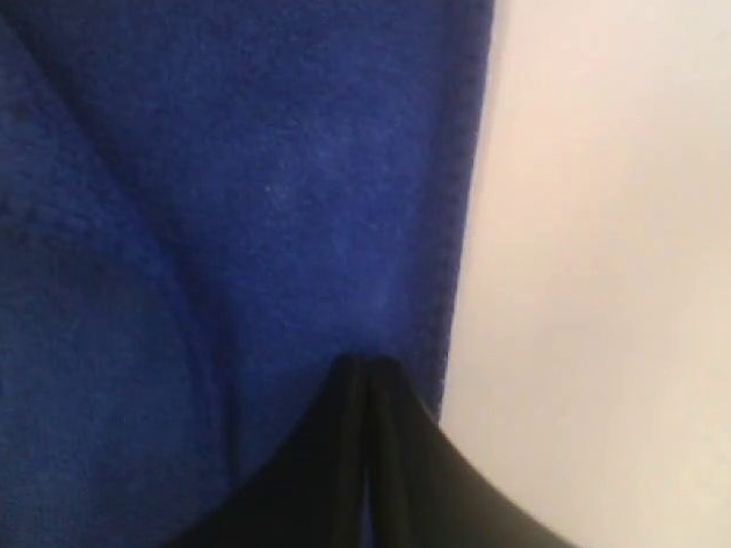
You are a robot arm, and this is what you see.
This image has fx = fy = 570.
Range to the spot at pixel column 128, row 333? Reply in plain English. 0.110m.
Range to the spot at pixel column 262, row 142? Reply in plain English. 0.108m.
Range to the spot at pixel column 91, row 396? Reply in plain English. 0.111m.
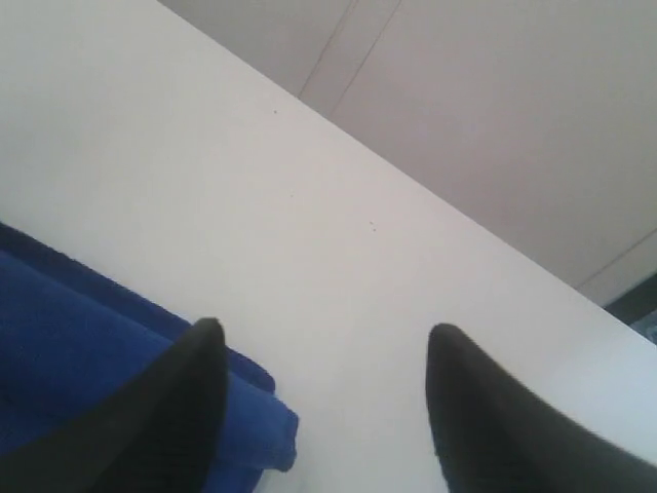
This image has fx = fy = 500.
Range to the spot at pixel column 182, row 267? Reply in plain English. 0.266m.
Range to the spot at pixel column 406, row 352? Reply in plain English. 0.299m.
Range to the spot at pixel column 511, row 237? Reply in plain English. 0.909m.
